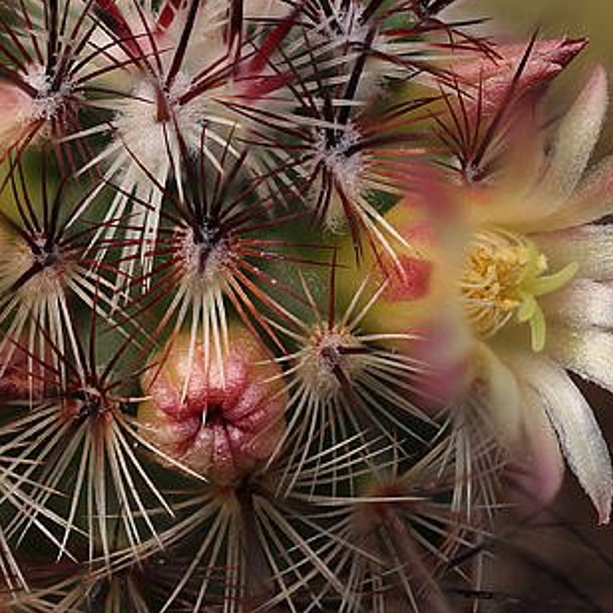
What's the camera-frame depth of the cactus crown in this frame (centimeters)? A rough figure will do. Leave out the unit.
9

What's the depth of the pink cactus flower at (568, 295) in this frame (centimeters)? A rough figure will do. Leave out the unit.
10

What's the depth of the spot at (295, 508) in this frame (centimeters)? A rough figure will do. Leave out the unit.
10

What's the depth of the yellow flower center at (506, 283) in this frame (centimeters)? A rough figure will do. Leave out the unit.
10

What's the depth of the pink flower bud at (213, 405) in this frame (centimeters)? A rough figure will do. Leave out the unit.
9

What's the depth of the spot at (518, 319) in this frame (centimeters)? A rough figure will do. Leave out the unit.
10

